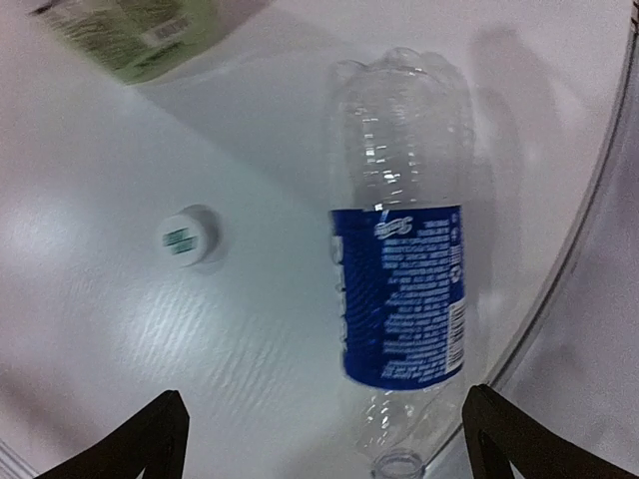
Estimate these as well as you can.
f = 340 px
Question: Scanning the image right to left, which of the white cap at <187, 235> or the bottle at <400, 139> would the arm reach last?
Answer: The white cap.

Question: Of two statements, 'the white cap at <187, 235> is left of the centre' and 'the white cap at <187, 235> is right of the centre', which is false, the second or the first?
Answer: The second.

Question: Suppose the wrist-camera picture is spun 180 degrees. Of the white cap at <187, 235> or the bottle at <400, 139>, which ends up closer to the image's top?
Answer: The white cap.

